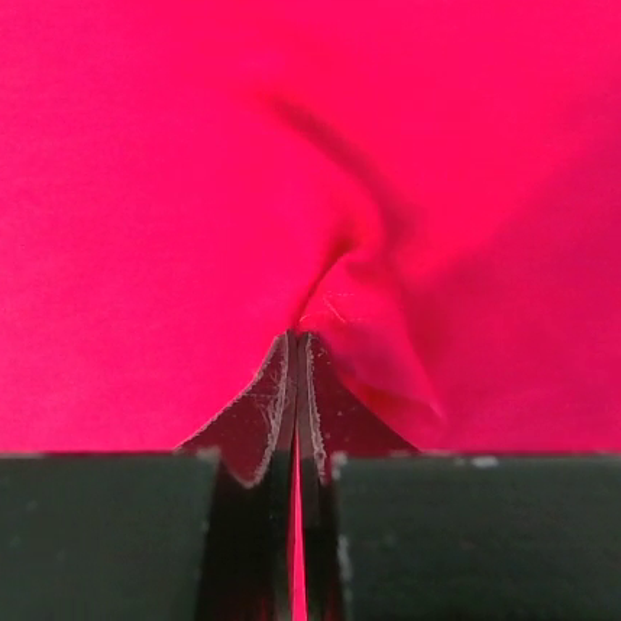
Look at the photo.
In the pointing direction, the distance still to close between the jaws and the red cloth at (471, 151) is 3.9 cm.
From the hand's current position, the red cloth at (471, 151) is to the right.
